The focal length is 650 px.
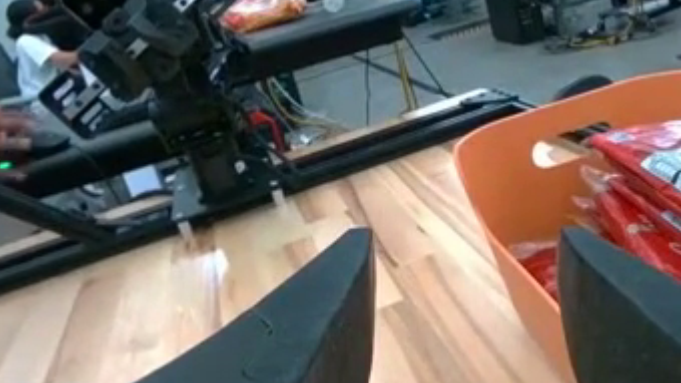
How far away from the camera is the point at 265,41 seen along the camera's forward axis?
105.7 centimetres

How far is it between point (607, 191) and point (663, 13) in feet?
14.871

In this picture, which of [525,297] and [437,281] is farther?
[437,281]

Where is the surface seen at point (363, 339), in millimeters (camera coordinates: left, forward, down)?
(-4, 93, 21)

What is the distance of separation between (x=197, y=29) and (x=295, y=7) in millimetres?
651

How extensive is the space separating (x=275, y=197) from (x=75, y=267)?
228 mm

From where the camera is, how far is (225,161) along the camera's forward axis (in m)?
0.752

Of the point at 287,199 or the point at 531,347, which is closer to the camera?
the point at 531,347

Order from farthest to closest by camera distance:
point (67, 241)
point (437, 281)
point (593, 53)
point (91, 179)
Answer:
point (593, 53)
point (91, 179)
point (67, 241)
point (437, 281)

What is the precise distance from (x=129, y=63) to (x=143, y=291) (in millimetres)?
220

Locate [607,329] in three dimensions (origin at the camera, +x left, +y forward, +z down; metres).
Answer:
(-0.035, 0.083, 0.018)

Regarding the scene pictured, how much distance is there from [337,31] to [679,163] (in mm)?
819

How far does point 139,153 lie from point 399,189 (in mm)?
507

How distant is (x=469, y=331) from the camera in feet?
1.427

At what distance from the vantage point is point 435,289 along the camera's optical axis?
0.496m

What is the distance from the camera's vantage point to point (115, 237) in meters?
0.755

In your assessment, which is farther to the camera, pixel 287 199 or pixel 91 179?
pixel 91 179

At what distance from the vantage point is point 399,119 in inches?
34.79

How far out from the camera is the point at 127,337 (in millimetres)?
566

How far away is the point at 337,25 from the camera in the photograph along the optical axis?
1064 mm

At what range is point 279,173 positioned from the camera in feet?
2.587

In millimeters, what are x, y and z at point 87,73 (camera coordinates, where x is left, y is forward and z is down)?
(214, 571, -102)

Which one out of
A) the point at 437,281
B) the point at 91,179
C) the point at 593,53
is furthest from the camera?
the point at 593,53
